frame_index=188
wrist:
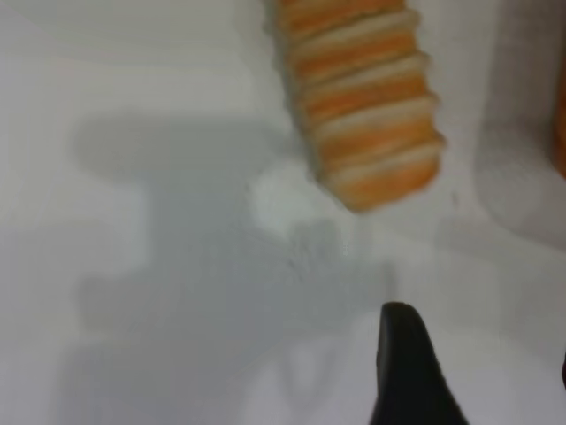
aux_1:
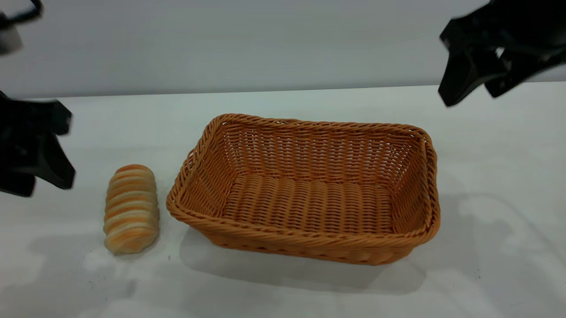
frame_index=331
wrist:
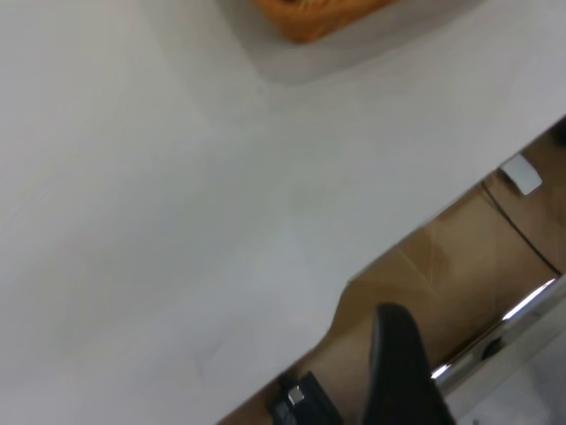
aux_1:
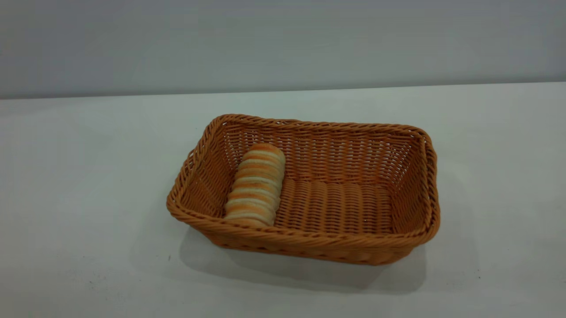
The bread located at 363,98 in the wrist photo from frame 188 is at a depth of 233 mm.
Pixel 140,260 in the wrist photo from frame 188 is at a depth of 256 mm.
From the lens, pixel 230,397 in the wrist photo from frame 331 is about 404 mm away.
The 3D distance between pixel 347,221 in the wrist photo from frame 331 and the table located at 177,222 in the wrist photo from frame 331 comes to 140 mm.
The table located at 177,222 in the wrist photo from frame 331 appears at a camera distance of 445 mm.
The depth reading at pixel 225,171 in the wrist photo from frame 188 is 261 mm.
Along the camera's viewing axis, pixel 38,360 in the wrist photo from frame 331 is 413 mm out.
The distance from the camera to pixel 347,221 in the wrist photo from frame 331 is 445 mm.
